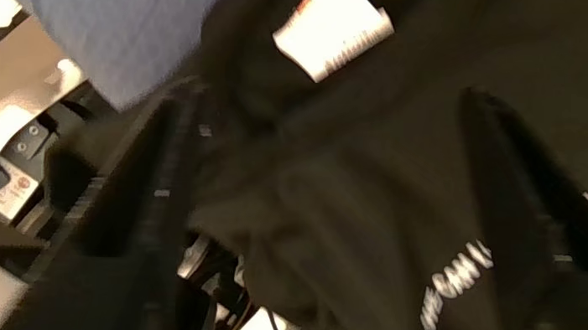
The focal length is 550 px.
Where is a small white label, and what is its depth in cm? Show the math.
Position in the image: (336, 25)
Opposite edges: (301, 2), (358, 55)
Apparent size = √((358 - 301)² + (55 - 2)²) = 78 px
Actual size ≈ 2.5 cm
Distance from the camera = focal length × actual size / apparent size = 550 × 2.5 / 78 = 17.6 cm
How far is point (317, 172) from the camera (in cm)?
18.7
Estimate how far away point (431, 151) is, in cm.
17.5
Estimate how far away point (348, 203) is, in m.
0.187
